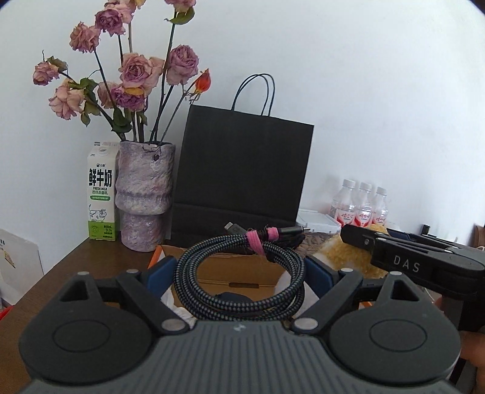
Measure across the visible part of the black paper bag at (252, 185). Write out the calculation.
Real size ≈ 25.0 cm
Opposite edges: (177, 173), (301, 194)
Size in pixels = √((301 - 177)² + (194 - 173)²) = 126 px
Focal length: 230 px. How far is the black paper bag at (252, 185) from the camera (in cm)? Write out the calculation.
Depth = focal length × real size / size in pixels = 230 × 25.0 / 126 = 45.6 cm
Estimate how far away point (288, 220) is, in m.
0.461
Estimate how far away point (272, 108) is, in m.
0.513
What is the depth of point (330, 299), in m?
0.071
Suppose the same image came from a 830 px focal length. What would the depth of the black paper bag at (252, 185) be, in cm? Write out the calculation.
Depth = focal length × real size / size in pixels = 830 × 25.0 / 126 = 164.7 cm
